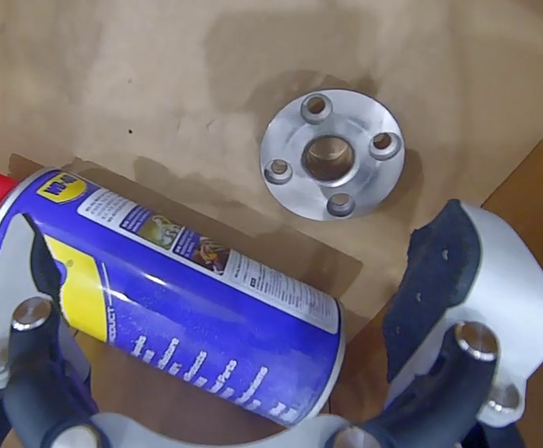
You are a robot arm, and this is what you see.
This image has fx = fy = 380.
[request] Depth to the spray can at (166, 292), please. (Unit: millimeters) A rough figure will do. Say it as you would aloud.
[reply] one hundred fifty-two millimetres
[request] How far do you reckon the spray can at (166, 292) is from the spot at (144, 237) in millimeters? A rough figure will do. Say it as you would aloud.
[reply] twenty-five millimetres
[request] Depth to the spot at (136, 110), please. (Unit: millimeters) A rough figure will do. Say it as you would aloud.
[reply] one hundred seventy millimetres
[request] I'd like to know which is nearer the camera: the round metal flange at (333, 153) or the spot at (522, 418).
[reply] the spot at (522, 418)
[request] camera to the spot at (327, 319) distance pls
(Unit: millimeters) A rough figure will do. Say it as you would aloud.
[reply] one hundred seventy millimetres
